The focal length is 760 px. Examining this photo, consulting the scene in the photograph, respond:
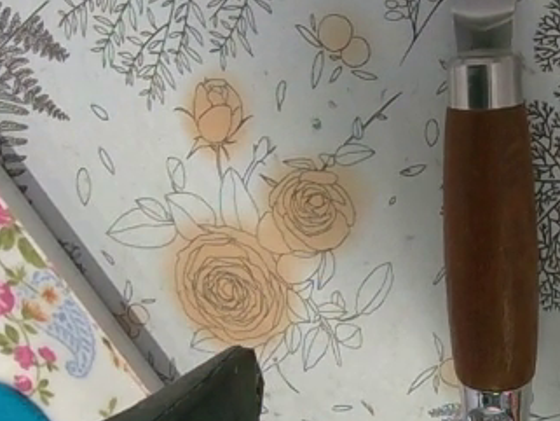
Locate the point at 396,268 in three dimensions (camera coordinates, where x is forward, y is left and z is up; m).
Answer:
(0.224, -0.035, -0.017)

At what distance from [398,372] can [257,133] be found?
0.09 m

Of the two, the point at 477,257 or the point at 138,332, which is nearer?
the point at 477,257

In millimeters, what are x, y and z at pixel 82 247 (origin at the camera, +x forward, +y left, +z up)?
(268, 64, -13)

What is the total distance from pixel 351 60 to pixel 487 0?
4.4 centimetres

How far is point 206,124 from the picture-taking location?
0.771ft

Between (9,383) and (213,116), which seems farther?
(9,383)

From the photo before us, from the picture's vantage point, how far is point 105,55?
0.792 feet

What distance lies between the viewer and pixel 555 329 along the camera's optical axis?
0.21 meters

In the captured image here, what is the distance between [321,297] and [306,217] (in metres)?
0.03

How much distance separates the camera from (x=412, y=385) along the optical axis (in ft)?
0.77

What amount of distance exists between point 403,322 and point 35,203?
12.9 cm

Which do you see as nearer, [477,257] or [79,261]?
[477,257]

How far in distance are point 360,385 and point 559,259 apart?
78mm

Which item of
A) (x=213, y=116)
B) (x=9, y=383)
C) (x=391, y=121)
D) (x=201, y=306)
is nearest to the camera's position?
(x=391, y=121)

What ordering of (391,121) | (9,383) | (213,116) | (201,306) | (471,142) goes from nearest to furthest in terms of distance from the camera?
(471,142) < (391,121) < (213,116) < (201,306) < (9,383)

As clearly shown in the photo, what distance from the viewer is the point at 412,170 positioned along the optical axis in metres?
0.21

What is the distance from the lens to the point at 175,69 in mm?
233

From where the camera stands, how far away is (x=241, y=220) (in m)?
0.24

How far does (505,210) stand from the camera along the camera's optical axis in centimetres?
18.2

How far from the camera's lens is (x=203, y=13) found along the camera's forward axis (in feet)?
0.74

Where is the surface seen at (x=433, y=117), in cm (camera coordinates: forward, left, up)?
(20.6, -4.2, 2.5)

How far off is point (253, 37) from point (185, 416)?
13.6 centimetres
